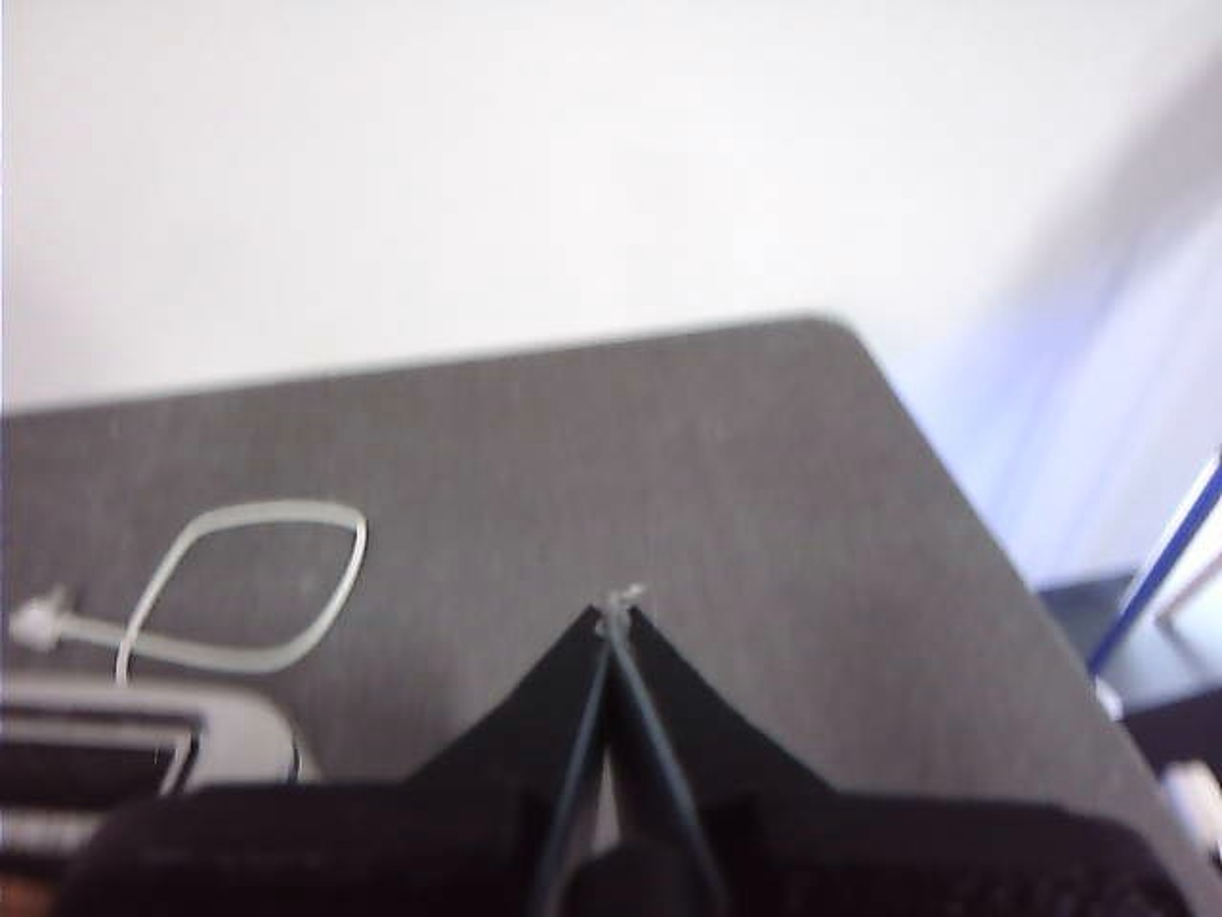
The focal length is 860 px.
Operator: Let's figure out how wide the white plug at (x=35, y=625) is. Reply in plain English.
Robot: About 0.038 m.
